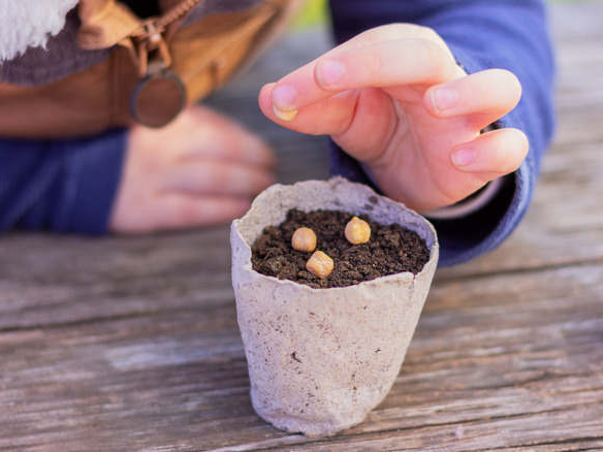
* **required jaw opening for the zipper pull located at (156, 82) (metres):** 0.019
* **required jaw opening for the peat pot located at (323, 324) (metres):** 0.055
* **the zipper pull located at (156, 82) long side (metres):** 0.043
